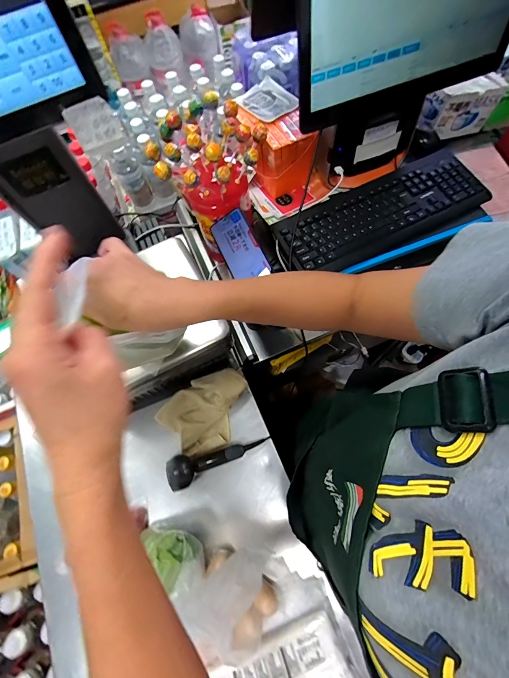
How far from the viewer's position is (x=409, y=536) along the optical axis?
199 mm

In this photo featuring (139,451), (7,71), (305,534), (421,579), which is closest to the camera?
(421,579)

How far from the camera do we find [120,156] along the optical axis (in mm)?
740

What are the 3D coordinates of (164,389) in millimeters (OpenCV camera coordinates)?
(-195, 108, 662)

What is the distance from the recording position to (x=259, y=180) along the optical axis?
27.81 inches

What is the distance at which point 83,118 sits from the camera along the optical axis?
38.0cm

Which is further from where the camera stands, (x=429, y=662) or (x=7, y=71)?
(x=7, y=71)

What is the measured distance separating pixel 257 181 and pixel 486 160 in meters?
0.701

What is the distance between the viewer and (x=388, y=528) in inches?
8.38

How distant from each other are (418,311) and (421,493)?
149 millimetres

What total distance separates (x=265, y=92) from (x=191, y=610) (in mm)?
912

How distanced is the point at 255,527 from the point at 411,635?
19.58 inches

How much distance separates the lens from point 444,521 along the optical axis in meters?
0.181

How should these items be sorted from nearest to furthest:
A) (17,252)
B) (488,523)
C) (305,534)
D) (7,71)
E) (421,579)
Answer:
(488,523), (421,579), (7,71), (305,534), (17,252)

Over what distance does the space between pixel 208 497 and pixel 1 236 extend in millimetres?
644

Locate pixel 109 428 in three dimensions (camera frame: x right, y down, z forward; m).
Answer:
(-0.089, 0.055, 0.189)

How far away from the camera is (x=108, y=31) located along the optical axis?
1.940 m

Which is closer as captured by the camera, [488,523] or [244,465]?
[488,523]

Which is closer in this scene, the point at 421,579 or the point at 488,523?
the point at 488,523

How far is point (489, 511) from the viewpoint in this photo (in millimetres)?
156

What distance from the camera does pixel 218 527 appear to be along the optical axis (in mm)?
616

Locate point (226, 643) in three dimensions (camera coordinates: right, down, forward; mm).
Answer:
(-39, 428, 431)

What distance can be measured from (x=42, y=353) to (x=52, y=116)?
1.252 ft
